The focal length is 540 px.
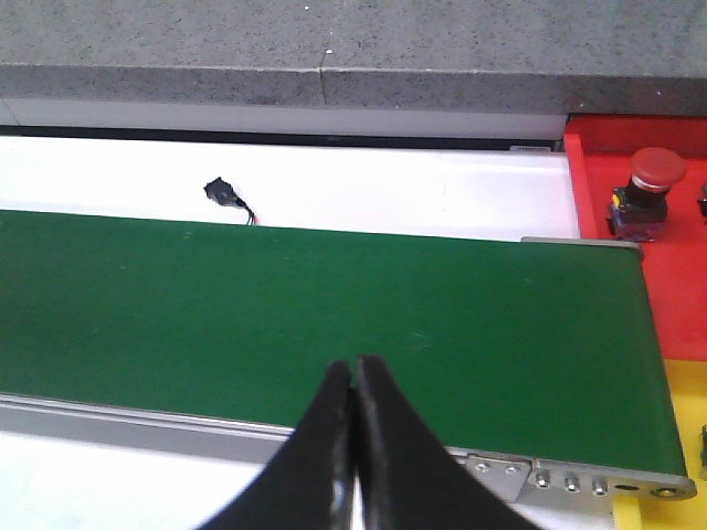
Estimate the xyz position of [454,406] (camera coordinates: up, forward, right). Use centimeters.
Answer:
(-8.6, 30.2, 5.4)

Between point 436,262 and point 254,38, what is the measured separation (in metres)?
0.305

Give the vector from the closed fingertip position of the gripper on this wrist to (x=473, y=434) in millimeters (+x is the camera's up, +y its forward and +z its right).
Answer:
(-66, 174, 61)

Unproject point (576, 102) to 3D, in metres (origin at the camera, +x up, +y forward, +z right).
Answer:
(0.128, 0.463, 0.186)

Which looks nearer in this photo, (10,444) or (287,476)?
(287,476)

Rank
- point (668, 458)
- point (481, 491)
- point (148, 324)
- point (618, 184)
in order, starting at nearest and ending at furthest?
point (481, 491)
point (668, 458)
point (148, 324)
point (618, 184)

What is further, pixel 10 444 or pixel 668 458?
pixel 10 444

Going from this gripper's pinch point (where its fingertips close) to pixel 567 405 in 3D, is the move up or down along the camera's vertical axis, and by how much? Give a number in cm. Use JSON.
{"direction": "down", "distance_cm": 5.1}

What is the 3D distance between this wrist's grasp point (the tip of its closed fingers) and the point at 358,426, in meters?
0.029

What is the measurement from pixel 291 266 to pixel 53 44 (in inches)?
14.57

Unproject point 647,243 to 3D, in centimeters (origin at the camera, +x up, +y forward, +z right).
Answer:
(0.8, 43.9, 23.3)

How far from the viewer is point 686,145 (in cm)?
48.5

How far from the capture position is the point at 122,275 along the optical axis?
38.2 cm

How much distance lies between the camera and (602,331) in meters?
0.322

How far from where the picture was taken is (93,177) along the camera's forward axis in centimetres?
55.2

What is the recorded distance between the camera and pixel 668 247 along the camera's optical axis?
1.425ft

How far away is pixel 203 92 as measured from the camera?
519mm

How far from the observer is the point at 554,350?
12.50 inches

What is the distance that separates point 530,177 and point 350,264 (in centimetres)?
22.7

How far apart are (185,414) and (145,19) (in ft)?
1.405

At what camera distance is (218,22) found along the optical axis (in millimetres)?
544

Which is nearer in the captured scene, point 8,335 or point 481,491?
point 481,491

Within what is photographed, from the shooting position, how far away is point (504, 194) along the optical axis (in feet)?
1.622

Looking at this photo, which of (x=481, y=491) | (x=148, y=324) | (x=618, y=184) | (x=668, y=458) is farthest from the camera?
(x=618, y=184)

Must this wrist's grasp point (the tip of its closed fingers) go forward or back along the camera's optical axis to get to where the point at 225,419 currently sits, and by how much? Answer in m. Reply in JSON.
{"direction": "forward", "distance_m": 0.195}

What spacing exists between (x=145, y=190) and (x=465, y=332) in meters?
0.360

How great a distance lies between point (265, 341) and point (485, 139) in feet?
1.034
